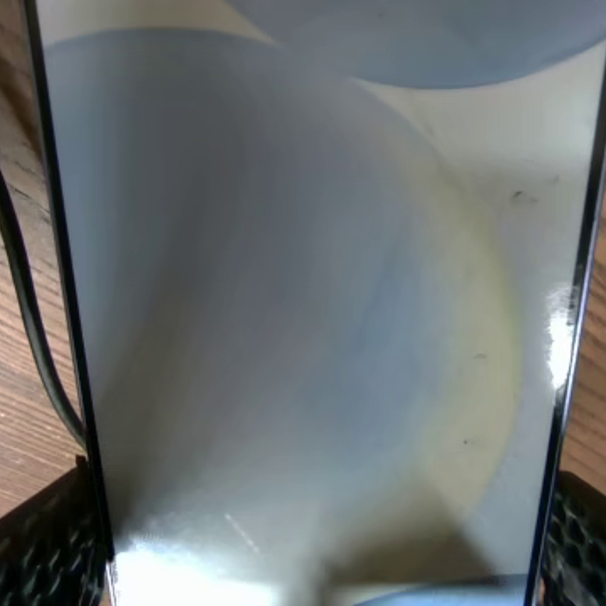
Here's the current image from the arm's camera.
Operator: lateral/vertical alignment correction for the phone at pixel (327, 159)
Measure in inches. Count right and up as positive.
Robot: (0.0, 2.3)
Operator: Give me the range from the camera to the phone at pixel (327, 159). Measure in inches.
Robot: 2.8
